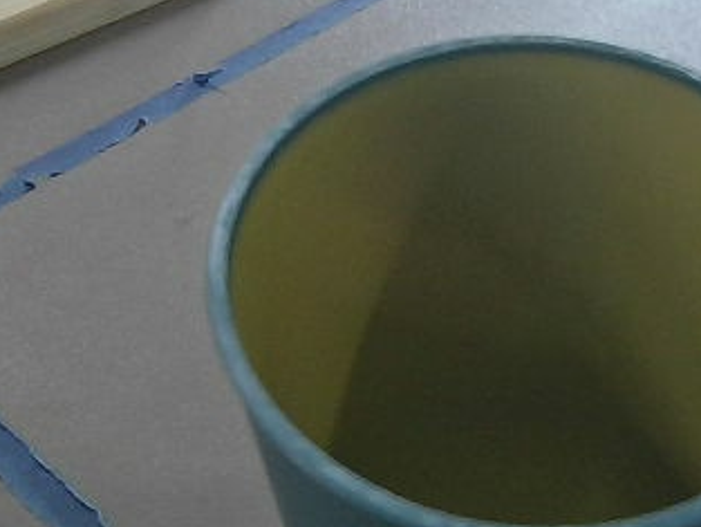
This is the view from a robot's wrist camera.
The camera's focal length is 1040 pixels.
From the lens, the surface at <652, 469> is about 7.4 in away.
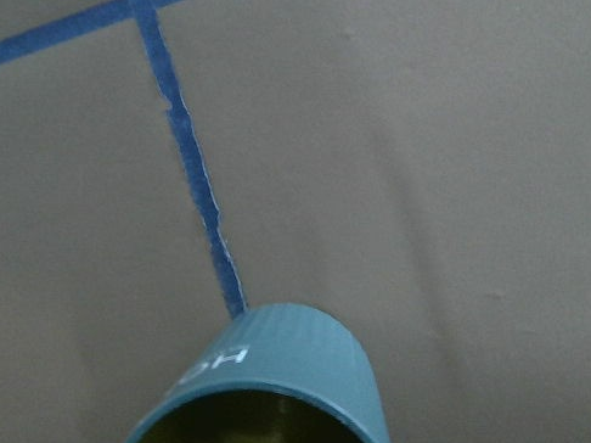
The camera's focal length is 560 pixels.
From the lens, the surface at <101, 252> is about 9.2 in away.
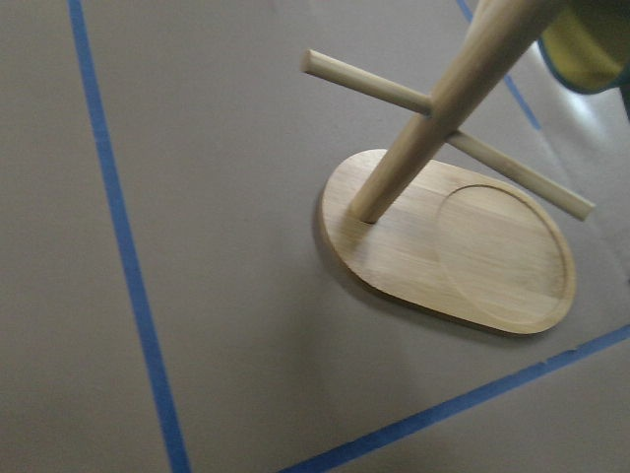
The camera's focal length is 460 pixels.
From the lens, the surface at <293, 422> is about 11.1 in away.
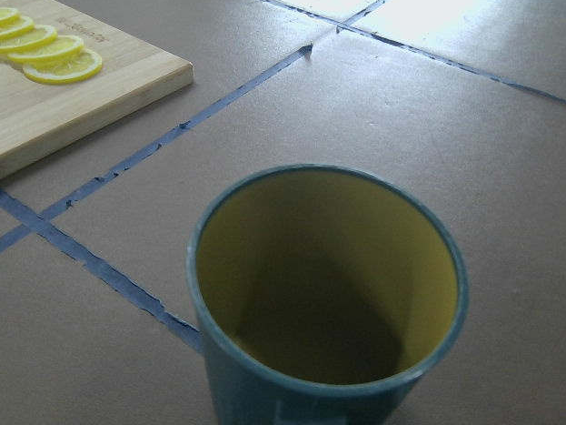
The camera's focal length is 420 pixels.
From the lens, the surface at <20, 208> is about 10.1 in away.
